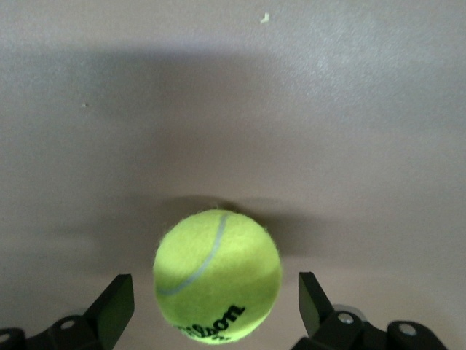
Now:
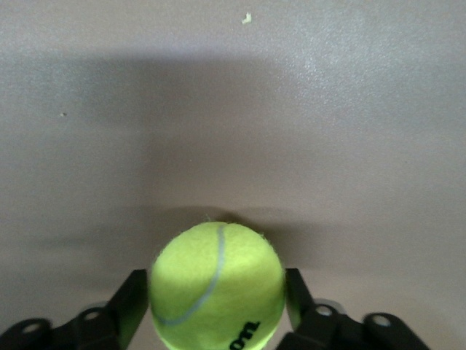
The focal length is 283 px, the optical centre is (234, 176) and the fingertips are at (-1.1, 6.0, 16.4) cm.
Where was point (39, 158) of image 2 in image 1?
[61, 146]
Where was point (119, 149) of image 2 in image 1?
[137, 139]
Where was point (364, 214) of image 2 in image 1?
[367, 207]
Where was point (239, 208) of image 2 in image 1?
[244, 198]
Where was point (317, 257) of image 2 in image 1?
[321, 246]
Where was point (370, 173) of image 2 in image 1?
[374, 167]
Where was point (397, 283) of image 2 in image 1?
[397, 272]
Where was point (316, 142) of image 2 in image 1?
[325, 137]
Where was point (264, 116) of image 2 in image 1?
[277, 111]
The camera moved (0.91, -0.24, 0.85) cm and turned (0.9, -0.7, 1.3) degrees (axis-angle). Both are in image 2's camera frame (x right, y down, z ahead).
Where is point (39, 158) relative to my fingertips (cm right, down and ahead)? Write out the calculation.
Match in image 1: (61, 146)
Lens distortion: small
Corrected for the turn = (61, 146) rotated by (-0.9, 0.7, -1.3) degrees = (65, 155)
Shift in x = 65 - 39 = 26 px
Pixels from centre = 65 - 234 = -169 px
Depth = (focal length * move right - pixels from centre * move ahead) / shift = (283 * 0.91 - (-169) * 0.85) / 26 = (257.53 - (-143.65)) / 26 = 401.18 / 26 = 15.4 cm
Right of the camera = (x - centre x) * depth / focal length = (39 - 234) * 15.4 / 283 = -10.6 cm
Down from the camera = (y - centre y) * depth / focal length = (158 - 176) * 15.4 / 283 = -1.0 cm
Offset = (right, down, depth) - fingertips = (-10.6, -1.0, 15.4) - (-1.1, 6.0, 16.4) = (-9.5, -7.0, -1.0) cm
Between the fingers? no
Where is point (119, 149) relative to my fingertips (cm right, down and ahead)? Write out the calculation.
Match in image 1: (137, 139)
Lens distortion: small
Corrected for the turn = (137, 139) rotated by (-0.9, 0.7, -1.3) degrees = (140, 146)
Shift in x = 140 - 119 = 21 px
Pixels from centre = 140 - 234 = -94 px
Depth = (focal length * move right - pixels from centre * move ahead) / shift = (283 * 0.91 - (-94) * 0.85) / 21 = (257.53 - (-79.9)) / 21 = 337.43 / 21 = 16.1 cm
Right of the camera = (x - centre x) * depth / focal length = (119 - 234) * 16.1 / 283 = -6.5 cm
Down from the camera = (y - centre y) * depth / focal length = (149 - 176) * 16.1 / 283 = -1.5 cm
Offset = (right, down, depth) - fingertips = (-6.5, -1.5, 16.1) - (-1.1, 6.0, 16.4) = (-5.4, -7.5, -0.3) cm
Between the fingers? no
